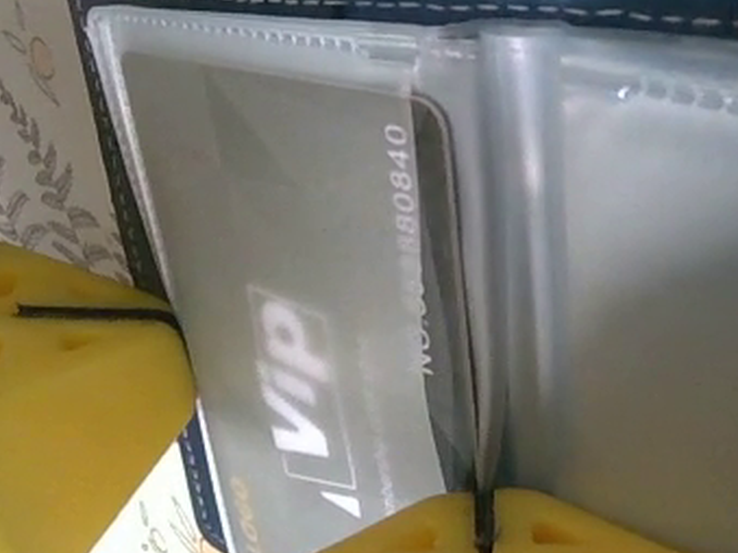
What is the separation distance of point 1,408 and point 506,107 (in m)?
0.072

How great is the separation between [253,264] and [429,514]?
38 mm

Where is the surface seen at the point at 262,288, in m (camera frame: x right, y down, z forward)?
(-0.013, 0.001, 0.107)

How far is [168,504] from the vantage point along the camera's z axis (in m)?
0.183

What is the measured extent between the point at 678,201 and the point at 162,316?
0.085 meters

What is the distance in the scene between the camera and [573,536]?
79 millimetres

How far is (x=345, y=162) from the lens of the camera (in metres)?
0.087

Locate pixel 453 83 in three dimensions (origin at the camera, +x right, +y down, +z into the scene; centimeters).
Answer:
(0.7, -1.7, 7.3)

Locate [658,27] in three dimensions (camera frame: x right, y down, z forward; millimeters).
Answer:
(23, -20, 64)

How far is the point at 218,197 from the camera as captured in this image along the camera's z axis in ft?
0.349

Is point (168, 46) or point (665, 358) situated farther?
point (168, 46)

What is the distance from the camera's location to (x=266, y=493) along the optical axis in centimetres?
12.7

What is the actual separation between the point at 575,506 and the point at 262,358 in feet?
0.152

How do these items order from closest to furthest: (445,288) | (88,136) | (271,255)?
(445,288) < (271,255) < (88,136)

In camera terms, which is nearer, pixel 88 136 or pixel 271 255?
pixel 271 255

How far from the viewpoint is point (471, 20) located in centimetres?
7.7

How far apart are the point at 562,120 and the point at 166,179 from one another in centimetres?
6.3

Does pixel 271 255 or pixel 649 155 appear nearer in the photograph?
pixel 649 155

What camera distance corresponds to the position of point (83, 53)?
0.135m

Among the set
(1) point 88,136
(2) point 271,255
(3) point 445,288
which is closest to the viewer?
(3) point 445,288

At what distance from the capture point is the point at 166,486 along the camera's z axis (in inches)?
7.09

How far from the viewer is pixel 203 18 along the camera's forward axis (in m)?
0.096
